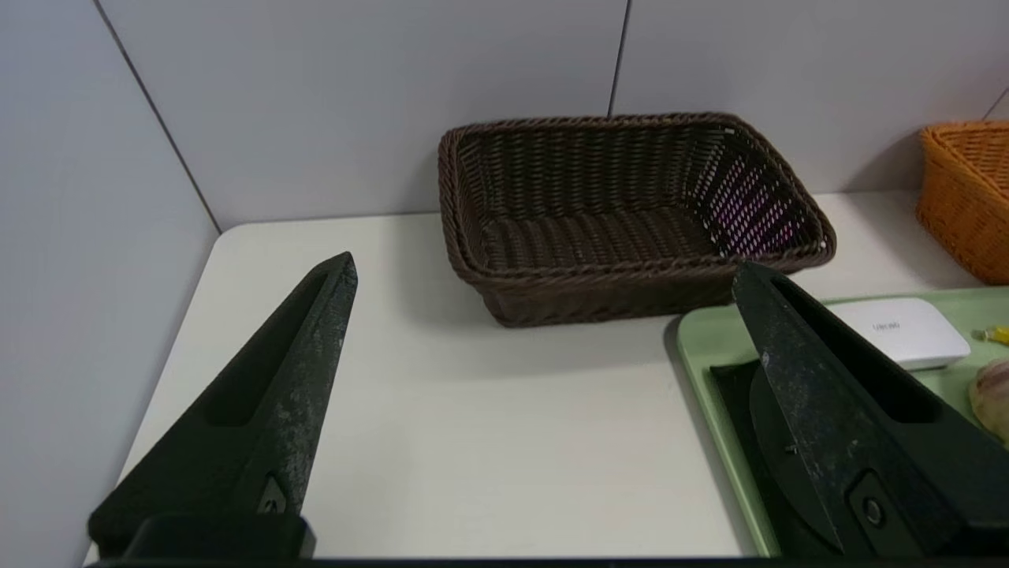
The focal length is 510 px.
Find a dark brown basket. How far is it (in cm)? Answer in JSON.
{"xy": [608, 211], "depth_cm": 53.3}
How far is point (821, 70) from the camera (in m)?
0.470
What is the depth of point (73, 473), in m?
0.318
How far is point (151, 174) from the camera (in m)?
0.420
